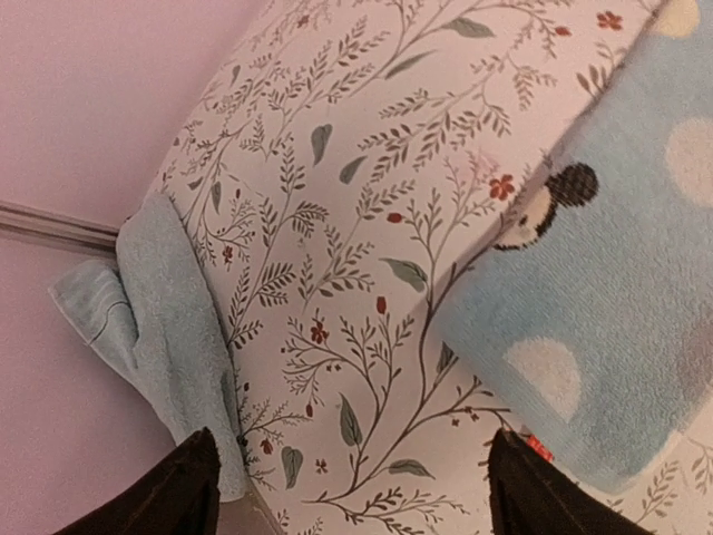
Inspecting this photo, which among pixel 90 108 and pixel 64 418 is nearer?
pixel 64 418

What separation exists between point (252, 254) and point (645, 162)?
260mm

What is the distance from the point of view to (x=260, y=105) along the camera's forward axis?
309mm

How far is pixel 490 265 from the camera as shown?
0.163 metres

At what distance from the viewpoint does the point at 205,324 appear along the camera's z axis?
10.62 inches

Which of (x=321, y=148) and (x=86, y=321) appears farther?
(x=86, y=321)

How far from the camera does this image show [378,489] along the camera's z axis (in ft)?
0.639

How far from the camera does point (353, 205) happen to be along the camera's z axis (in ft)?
0.772

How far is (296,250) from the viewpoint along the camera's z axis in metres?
0.256

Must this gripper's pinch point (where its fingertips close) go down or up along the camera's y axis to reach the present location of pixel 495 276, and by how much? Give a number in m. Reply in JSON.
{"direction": "up", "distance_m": 0.045}

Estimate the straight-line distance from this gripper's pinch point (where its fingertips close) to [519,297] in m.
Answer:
0.099

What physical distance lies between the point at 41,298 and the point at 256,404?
0.884 ft

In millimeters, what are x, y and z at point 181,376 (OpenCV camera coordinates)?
(-129, 85, 257)

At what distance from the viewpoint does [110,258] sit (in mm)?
428

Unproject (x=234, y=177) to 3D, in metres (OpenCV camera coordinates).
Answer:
(-0.101, -0.072, 0.309)

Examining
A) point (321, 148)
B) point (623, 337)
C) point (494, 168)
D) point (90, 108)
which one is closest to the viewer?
point (623, 337)

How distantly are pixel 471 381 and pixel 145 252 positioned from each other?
0.306 meters

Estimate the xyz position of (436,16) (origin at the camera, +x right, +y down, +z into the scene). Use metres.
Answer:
(0.058, -0.170, 0.222)

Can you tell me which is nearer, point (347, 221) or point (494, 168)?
point (494, 168)

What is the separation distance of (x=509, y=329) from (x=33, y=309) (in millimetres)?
413

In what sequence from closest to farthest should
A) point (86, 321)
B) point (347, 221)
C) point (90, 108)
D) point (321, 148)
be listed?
1. point (347, 221)
2. point (321, 148)
3. point (86, 321)
4. point (90, 108)

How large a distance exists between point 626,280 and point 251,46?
38.0 cm

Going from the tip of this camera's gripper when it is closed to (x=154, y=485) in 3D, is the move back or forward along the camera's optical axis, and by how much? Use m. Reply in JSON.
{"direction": "back", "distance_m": 0.031}

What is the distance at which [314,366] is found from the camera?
0.233 metres

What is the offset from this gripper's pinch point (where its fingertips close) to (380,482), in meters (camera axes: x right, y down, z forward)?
(0.016, 0.075, 0.101)

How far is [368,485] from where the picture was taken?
199mm

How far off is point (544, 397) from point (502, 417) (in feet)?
0.095
